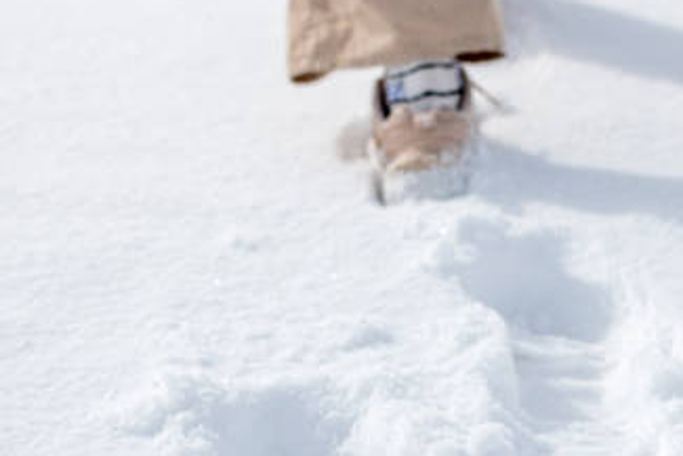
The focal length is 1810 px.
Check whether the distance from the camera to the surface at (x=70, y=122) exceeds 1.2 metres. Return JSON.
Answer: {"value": true}
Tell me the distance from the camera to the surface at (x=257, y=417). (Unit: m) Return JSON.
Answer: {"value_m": 1.30}
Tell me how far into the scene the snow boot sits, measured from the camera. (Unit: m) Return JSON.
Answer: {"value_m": 1.58}
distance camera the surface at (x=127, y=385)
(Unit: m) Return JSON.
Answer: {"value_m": 1.33}
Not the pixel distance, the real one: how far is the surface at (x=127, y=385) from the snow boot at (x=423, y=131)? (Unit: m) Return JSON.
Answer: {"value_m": 0.40}
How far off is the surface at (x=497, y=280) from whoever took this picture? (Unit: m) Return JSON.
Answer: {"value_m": 1.47}
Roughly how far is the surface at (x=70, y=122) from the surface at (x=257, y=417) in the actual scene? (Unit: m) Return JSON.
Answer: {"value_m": 0.54}
